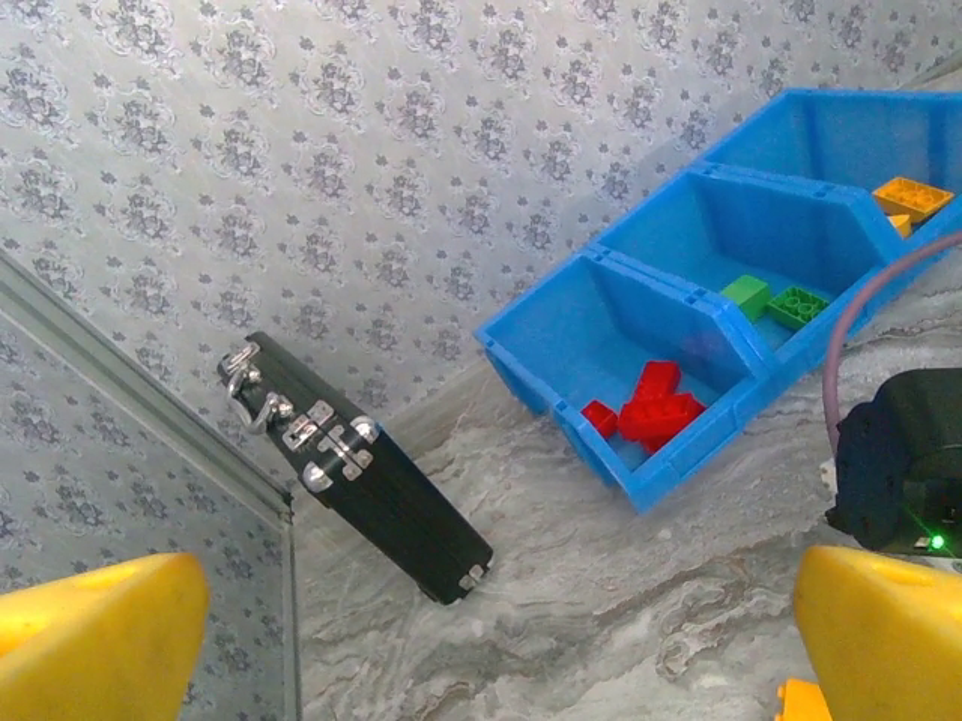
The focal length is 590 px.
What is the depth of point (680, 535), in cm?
47.4
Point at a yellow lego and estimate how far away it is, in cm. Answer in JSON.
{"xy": [904, 196], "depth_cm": 57.9}
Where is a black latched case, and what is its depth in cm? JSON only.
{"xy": [349, 464], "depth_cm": 40.8}
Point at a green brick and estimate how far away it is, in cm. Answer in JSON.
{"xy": [749, 292], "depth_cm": 57.5}
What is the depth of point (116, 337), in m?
0.647
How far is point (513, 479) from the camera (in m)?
0.602
